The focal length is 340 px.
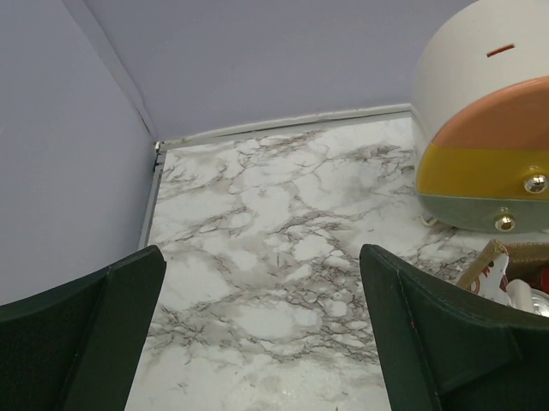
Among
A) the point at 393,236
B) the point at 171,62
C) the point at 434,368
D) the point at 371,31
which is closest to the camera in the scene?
the point at 434,368

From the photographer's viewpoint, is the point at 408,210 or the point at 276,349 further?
the point at 408,210

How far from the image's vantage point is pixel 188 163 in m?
0.640

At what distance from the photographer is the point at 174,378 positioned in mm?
425

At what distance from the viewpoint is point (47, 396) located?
75 millimetres

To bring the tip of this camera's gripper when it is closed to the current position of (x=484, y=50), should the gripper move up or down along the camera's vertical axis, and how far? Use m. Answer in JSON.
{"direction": "up", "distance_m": 0.177}

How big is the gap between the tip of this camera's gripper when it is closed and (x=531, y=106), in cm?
29.4

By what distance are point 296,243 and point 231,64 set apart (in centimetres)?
33.1

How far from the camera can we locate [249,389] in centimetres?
40.6

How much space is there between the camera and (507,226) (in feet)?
1.347

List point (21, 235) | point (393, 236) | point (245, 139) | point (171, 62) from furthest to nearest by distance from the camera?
1. point (245, 139)
2. point (171, 62)
3. point (393, 236)
4. point (21, 235)

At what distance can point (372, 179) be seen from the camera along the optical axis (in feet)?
1.816

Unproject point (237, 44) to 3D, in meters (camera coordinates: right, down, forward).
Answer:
(-0.067, -0.273, 0.552)

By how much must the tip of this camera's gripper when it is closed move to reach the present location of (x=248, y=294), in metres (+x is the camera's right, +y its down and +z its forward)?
(-0.034, 0.101, 0.325)

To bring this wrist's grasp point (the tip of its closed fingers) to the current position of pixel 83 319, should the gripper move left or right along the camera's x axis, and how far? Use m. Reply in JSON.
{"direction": "left", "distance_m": 0.044}

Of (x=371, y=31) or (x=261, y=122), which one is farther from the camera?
(x=261, y=122)

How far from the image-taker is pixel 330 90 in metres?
0.625

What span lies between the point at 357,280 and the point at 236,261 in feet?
0.585

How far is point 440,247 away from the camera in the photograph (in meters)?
0.470

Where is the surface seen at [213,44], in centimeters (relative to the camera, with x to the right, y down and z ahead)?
(-10.6, -27.3, 55.1)

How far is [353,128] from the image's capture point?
625 mm

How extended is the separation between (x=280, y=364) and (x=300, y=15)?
0.506 m

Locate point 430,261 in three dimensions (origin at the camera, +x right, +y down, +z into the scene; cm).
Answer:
(21.0, 7.1, 46.1)

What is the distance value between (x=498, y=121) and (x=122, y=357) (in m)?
0.352

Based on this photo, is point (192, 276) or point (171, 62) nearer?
point (192, 276)

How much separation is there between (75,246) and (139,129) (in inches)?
11.47

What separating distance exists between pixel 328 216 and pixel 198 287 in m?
0.223
